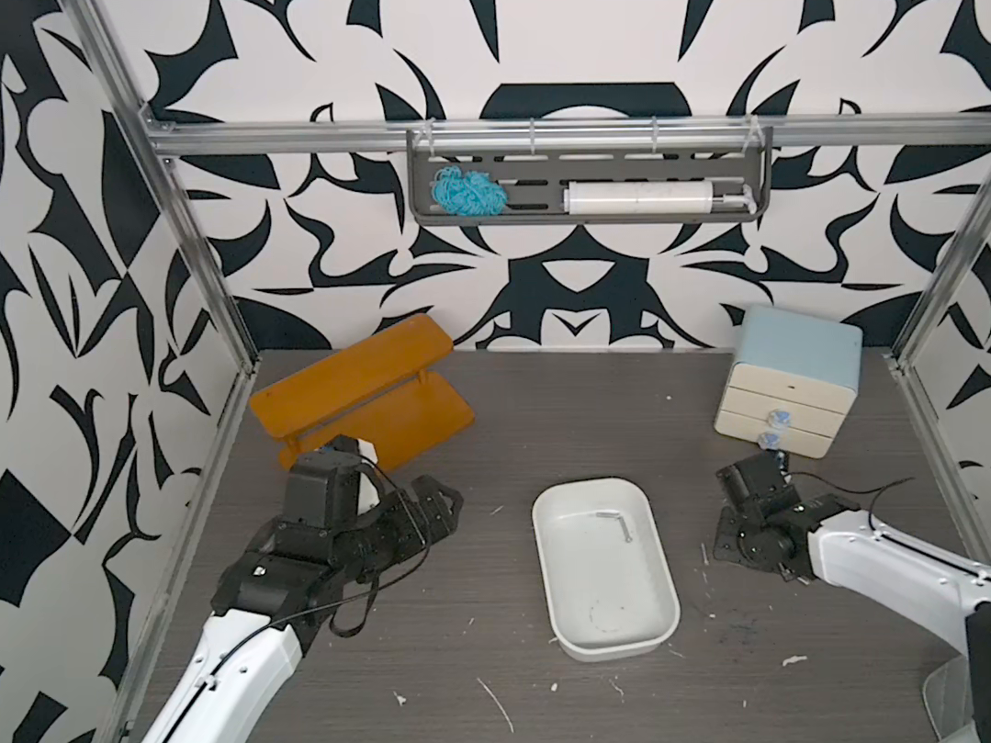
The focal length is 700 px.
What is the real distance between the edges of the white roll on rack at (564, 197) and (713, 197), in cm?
19.5
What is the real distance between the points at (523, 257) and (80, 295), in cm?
60.5
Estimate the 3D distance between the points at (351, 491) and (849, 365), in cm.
73.0
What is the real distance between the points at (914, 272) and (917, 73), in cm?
34.4
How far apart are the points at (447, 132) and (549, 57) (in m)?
0.165
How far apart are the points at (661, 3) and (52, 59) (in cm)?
70.6
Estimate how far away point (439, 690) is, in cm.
86.0
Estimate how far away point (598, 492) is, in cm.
96.8
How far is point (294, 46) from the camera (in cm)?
86.7
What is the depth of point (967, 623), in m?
0.468
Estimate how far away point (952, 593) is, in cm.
50.5
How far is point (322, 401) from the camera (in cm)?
100.4
